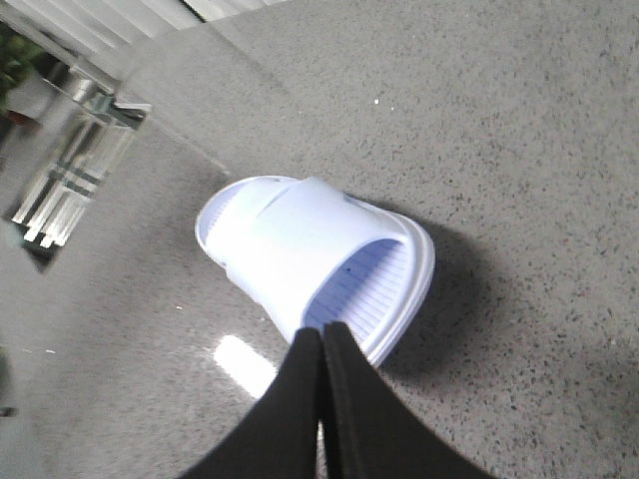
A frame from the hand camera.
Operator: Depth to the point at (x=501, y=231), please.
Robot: 300 mm
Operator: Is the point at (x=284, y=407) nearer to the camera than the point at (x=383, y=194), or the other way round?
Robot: the point at (x=284, y=407)
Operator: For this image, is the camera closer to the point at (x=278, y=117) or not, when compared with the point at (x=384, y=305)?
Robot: no
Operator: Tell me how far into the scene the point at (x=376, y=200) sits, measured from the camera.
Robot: 384 mm
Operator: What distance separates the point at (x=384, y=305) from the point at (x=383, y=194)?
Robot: 162 mm
